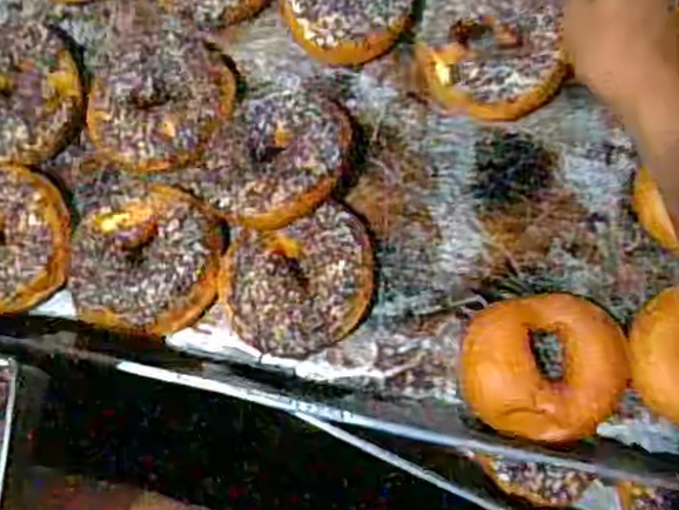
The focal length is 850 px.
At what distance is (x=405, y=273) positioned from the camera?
579mm

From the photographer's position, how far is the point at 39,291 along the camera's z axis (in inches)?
21.76

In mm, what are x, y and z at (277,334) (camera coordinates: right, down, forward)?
(-39, 49, 541)

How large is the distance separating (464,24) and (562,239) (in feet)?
0.539

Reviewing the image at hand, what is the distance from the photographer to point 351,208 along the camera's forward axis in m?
0.581

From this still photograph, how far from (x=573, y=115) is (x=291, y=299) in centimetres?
24.7

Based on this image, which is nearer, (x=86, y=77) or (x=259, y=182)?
(x=259, y=182)

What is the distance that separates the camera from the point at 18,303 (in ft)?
1.800

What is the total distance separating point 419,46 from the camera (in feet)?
1.944

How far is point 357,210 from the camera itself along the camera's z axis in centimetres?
58.2

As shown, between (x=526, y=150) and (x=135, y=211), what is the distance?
277 mm

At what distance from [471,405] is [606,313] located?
0.113 meters

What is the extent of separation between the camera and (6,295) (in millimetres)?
546

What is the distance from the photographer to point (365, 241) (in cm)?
55.4

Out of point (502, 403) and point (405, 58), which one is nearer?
point (502, 403)

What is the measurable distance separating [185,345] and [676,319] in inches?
12.46

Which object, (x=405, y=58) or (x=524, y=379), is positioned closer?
(x=524, y=379)

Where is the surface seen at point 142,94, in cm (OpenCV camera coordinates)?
(-13.5, -11.1, 58.1)

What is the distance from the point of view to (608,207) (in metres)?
0.599

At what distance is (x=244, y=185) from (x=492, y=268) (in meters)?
0.179

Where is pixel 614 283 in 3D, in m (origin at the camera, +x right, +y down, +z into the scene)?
(0.188, 0.018, 0.588)
